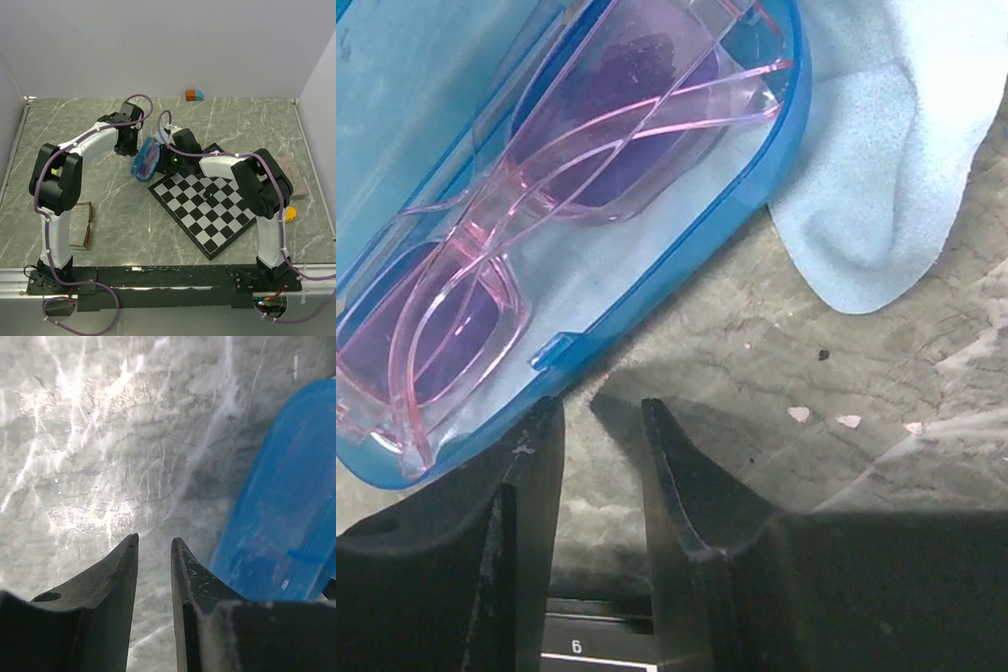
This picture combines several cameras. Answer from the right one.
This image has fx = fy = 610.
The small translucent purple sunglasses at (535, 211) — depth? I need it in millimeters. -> 137 millimeters.
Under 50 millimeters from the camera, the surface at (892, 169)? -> Nope.
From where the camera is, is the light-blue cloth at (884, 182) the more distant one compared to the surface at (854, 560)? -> Yep.
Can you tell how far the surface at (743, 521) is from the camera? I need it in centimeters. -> 7.5 centimeters.
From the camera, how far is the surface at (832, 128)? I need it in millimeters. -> 129 millimeters.
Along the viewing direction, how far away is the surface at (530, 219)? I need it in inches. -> 5.5 inches.
